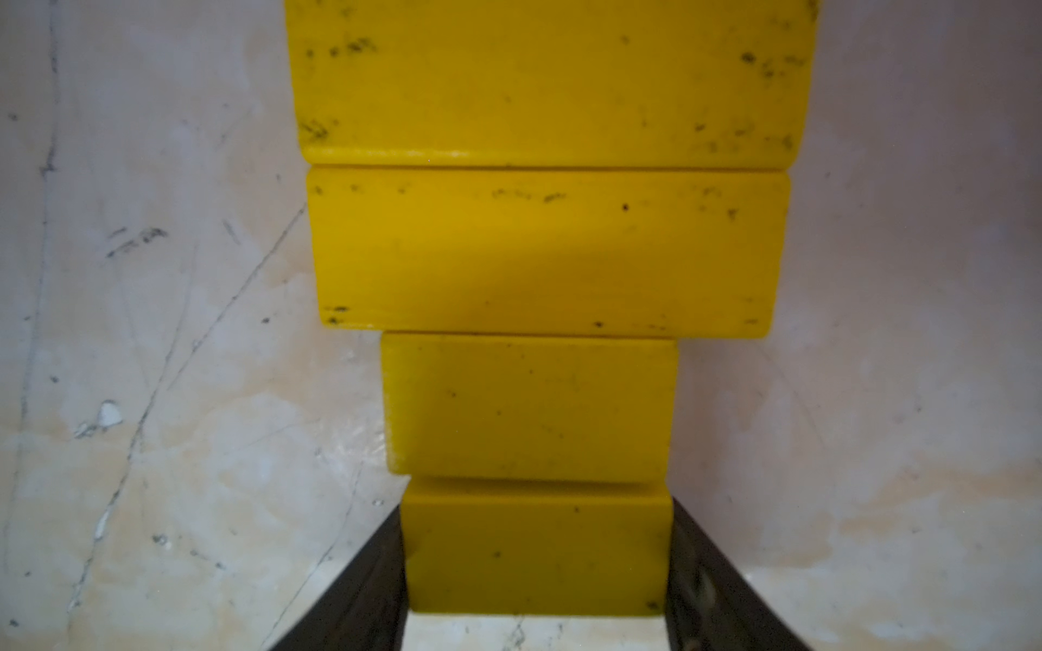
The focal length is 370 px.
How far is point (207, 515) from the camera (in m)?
0.101
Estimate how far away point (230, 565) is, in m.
0.104
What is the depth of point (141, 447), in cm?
9.8
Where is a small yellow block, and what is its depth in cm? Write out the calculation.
Position in the image: (535, 546)
Edges: (405, 544), (668, 549)
Size in pixels = √((668 − 405)² + (549 − 544)²) = 263 px
True size ≈ 5.9 cm
Distance = focal length × true size ÷ size in pixels = 370 × 5.9 ÷ 263 = 8.3 cm
